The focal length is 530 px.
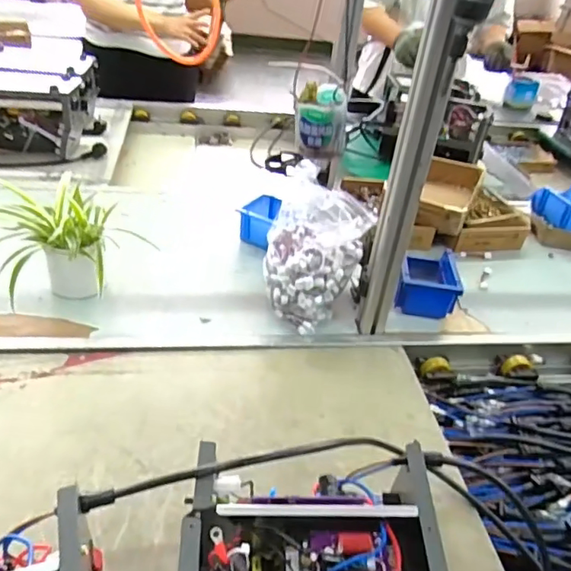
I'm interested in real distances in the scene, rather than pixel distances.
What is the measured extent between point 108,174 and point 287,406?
79.7 centimetres

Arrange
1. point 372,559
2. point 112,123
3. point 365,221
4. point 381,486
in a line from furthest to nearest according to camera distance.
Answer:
point 112,123, point 365,221, point 381,486, point 372,559

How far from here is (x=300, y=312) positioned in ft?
2.868

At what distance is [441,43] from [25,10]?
86.74 inches

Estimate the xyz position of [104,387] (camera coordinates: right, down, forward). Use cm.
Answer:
(-25.2, 14.2, 74.4)

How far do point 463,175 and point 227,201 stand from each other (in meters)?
0.578

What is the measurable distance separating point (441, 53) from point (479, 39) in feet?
4.432

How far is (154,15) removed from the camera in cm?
153.1

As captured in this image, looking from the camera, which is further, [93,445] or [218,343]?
[218,343]

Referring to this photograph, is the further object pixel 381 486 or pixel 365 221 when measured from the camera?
pixel 365 221

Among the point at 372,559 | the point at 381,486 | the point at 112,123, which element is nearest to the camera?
the point at 372,559

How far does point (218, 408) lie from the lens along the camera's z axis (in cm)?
73.4

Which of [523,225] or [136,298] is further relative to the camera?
[523,225]

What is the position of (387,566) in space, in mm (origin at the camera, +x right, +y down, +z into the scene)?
(84, 233, 443)

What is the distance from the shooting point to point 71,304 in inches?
35.82

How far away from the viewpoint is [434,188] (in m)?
1.237

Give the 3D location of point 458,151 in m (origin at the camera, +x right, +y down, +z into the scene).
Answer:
(0.468, -0.363, 1.443)

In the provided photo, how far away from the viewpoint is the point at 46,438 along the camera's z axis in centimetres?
66.8

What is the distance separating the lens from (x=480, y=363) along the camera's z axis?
0.906 meters

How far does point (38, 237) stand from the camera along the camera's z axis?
0.828 metres

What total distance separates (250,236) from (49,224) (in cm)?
36.8

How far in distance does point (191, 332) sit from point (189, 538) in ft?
1.492

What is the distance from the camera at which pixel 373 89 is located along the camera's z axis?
5.735 ft
